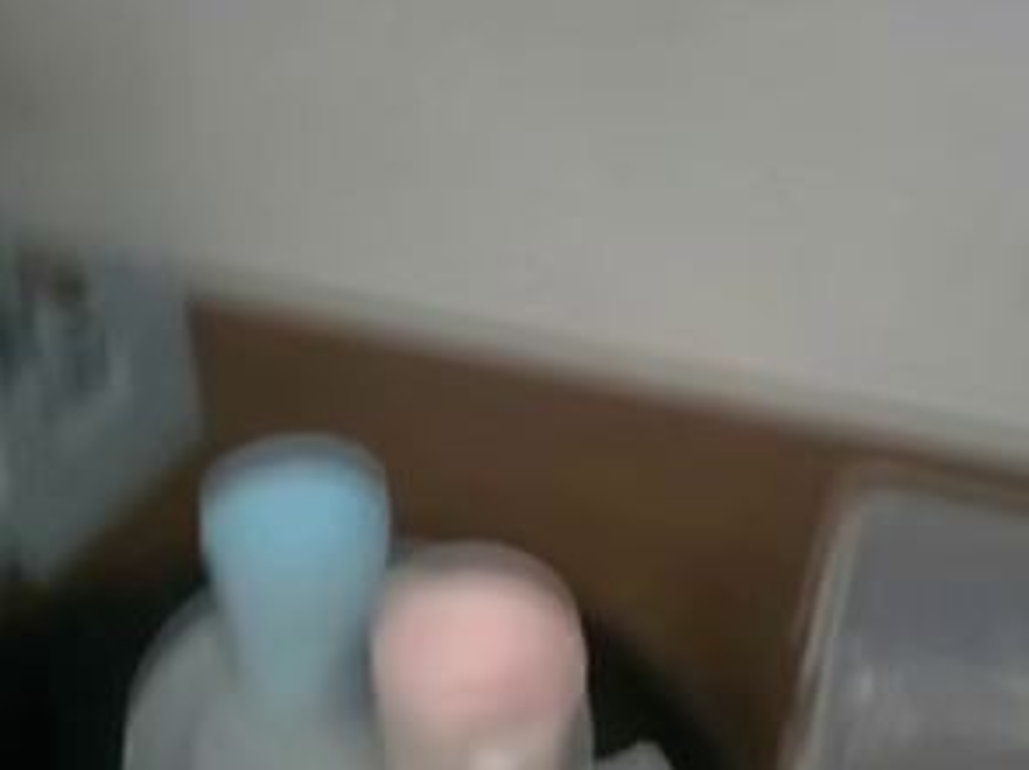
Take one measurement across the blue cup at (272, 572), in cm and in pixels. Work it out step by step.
True span ≈ 6.8 cm
Edge pixels: (211, 572), (383, 572)
Span in the image = 383 - 211 = 172 px
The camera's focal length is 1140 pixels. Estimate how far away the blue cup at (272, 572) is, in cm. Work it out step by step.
Depth = focal length × true span / span in the image = 1140 × 6.8 / 172 = 45.1 cm
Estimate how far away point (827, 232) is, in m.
0.666
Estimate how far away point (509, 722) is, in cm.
37.7
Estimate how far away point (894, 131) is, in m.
0.626
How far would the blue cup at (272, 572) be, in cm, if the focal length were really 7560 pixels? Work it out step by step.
Depth = focal length × true span / span in the image = 7560 × 6.8 / 172 = 298.9 cm
